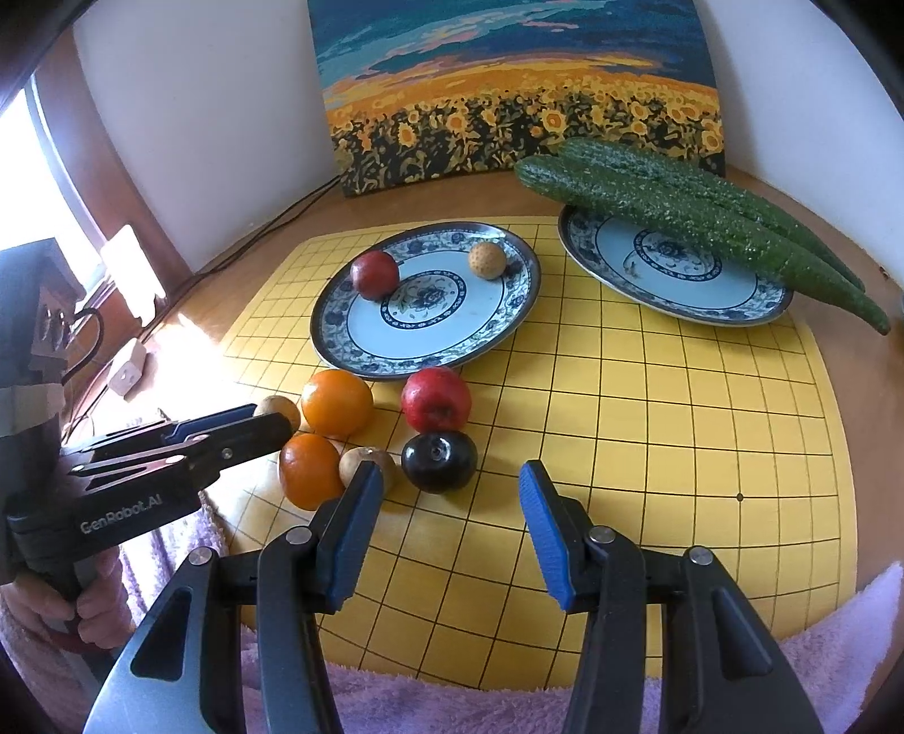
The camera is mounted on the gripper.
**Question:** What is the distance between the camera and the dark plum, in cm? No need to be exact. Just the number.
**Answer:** 12

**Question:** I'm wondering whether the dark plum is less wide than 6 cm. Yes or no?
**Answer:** Yes

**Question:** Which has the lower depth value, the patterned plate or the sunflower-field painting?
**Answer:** patterned plate

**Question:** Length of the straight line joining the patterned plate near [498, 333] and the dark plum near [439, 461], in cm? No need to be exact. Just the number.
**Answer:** 8

